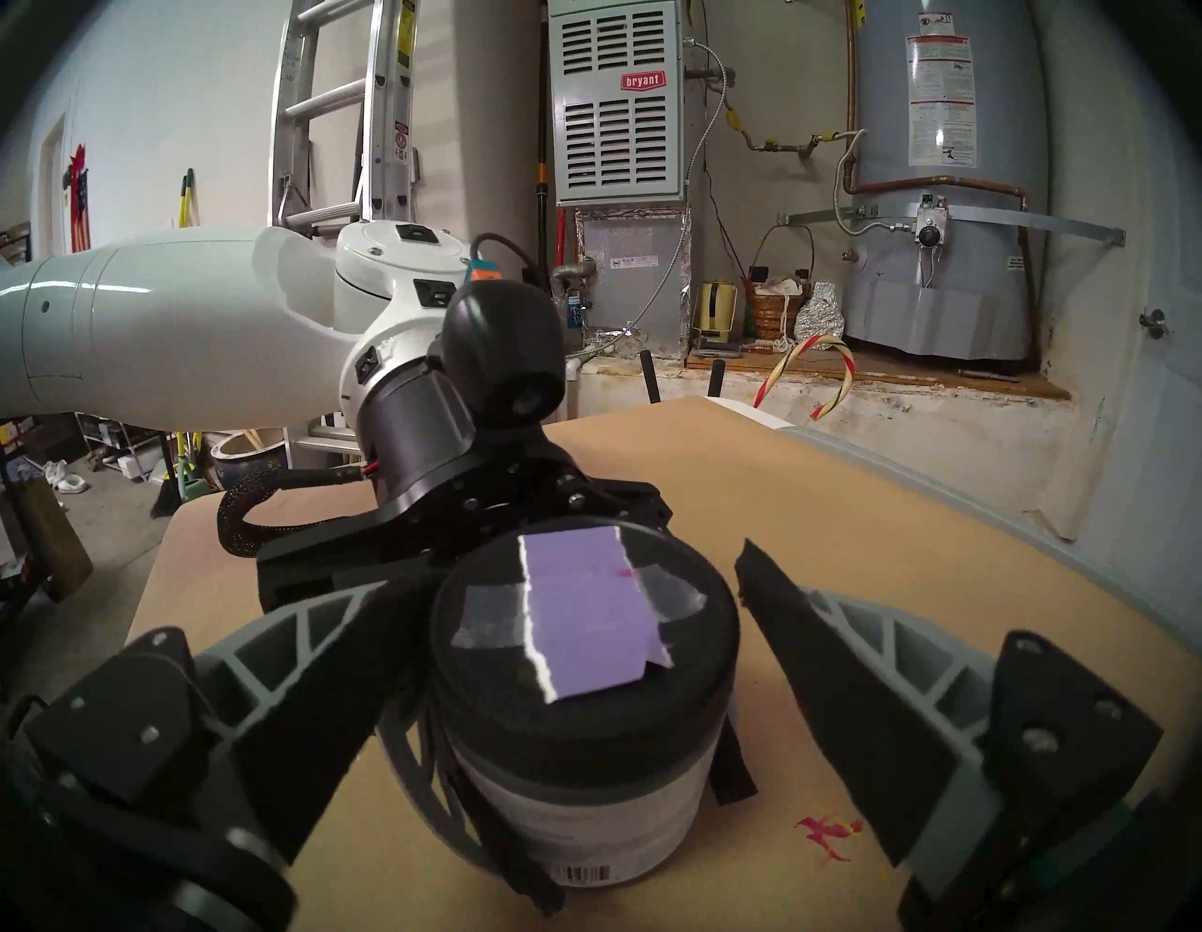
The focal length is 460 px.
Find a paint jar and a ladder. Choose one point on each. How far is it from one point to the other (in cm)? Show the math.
Paint jar: pixel (594, 774), depth ≈ 7.7 cm
Ladder: pixel (386, 89), depth ≈ 94.4 cm
Offset in the image plane ≈ 105.8 cm
Depth offset = 94.4 - 7.7 = 86.7 cm
Straight-line distance = √(offset in the image plane² + depth offset²) = √(105.8² + 86.7²) = 136.8 cm
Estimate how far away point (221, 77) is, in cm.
134.9
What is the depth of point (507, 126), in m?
1.407
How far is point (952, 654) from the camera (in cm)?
6.5
